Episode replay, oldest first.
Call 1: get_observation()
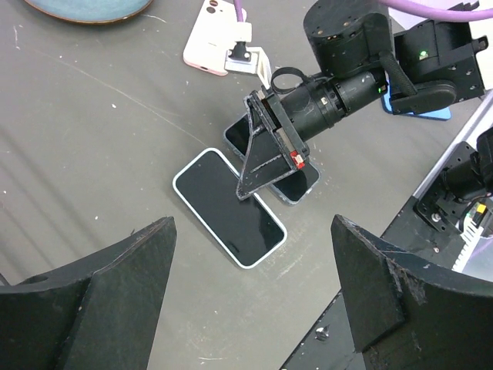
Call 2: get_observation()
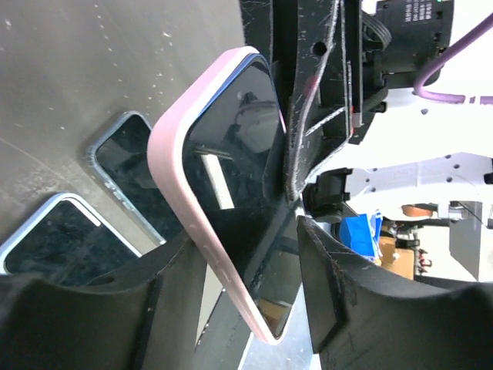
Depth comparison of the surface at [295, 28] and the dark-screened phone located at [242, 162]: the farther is the surface at [295, 28].
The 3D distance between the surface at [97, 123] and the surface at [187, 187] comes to nine inches.
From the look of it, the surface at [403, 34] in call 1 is twelve inches from the camera.
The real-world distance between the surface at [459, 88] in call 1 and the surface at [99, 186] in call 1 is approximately sixteen inches.
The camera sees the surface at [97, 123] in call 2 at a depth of eleven inches.
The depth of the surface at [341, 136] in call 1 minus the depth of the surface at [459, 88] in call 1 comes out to nine inches.
